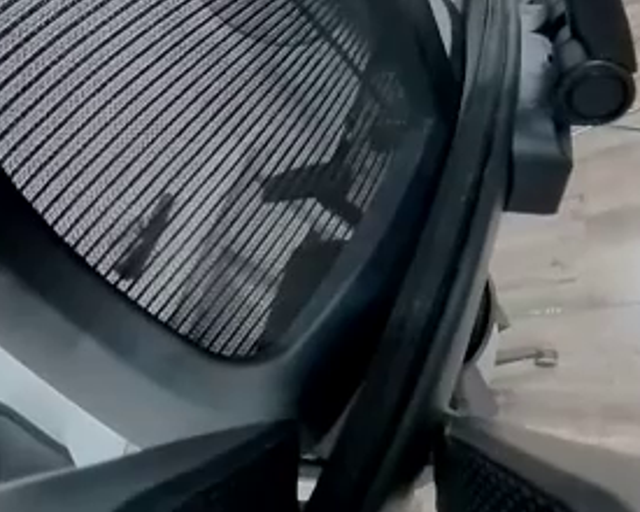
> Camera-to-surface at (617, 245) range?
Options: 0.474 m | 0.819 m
0.819 m
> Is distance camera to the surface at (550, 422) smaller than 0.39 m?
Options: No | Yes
No
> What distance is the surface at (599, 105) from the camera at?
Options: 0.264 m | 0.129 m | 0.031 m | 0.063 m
0.129 m
